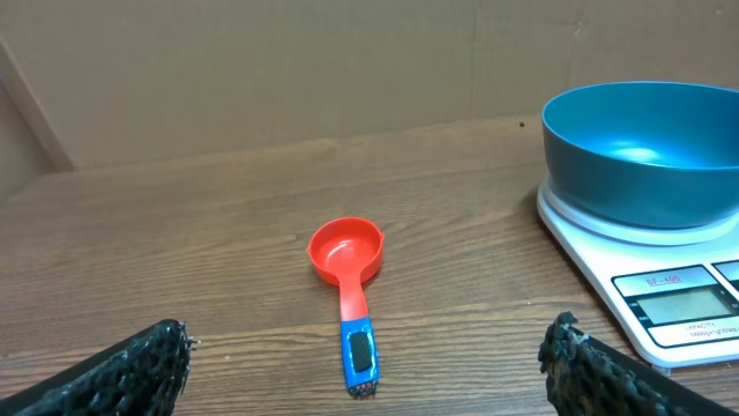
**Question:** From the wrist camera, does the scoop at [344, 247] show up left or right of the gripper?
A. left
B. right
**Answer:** A.

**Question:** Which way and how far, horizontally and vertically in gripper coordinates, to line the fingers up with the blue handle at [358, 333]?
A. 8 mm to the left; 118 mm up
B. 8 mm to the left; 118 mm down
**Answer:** B.

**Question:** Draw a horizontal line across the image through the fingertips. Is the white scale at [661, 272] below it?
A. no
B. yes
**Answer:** A.

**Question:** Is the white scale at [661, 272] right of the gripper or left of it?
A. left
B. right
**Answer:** B.

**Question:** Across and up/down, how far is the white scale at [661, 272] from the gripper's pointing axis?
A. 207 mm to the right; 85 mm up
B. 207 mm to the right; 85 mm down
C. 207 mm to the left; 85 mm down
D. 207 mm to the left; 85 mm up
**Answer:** B.

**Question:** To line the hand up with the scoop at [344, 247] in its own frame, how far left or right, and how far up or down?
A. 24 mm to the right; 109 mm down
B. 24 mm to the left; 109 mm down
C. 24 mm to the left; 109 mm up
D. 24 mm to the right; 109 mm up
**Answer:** B.

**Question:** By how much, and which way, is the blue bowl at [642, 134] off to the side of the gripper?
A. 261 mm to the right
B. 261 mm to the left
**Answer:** A.

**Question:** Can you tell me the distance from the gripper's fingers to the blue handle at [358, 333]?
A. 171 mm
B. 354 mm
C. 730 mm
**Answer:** A.

